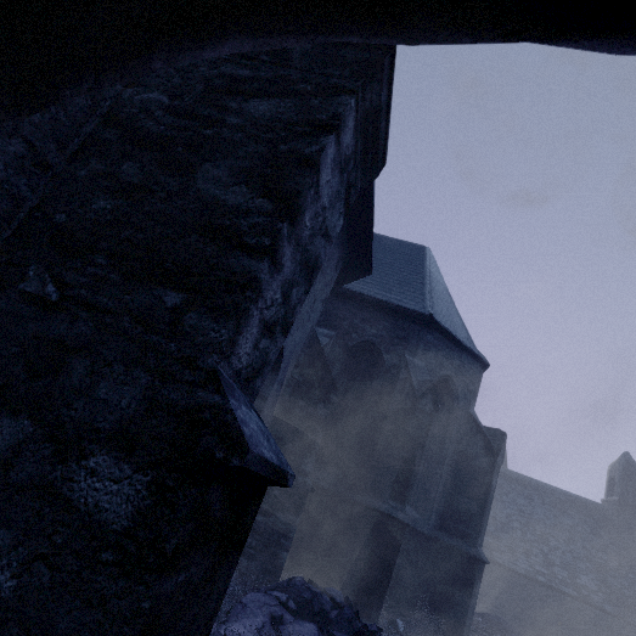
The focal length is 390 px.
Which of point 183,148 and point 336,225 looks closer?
point 183,148

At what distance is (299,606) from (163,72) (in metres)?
6.72

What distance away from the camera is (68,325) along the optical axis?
1.39 m

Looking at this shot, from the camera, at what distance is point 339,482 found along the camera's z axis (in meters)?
9.47

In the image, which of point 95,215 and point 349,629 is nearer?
point 95,215

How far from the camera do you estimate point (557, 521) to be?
937 inches

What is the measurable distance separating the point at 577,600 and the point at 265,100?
2605cm

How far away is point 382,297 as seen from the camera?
1138 centimetres

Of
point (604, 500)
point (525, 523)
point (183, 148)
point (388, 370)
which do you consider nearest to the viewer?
point (183, 148)

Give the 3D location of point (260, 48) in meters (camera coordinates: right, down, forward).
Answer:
(-0.15, -0.68, 1.00)

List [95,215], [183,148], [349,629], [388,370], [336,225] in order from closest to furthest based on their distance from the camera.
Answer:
1. [95,215]
2. [183,148]
3. [336,225]
4. [349,629]
5. [388,370]

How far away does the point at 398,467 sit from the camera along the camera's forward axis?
8211 millimetres

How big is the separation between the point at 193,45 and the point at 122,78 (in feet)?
0.72

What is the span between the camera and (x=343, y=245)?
887 centimetres

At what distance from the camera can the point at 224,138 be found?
1.74m

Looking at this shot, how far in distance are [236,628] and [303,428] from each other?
11.6 ft

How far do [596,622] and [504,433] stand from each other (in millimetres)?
16205

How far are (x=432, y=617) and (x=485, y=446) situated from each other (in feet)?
14.0

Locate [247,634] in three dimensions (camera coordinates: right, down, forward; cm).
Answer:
(-86, 386, 456)

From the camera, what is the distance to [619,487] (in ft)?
85.7

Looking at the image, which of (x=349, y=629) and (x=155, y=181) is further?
(x=349, y=629)

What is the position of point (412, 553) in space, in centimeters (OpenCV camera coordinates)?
(227, 569, 922)

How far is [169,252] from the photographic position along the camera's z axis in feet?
4.91
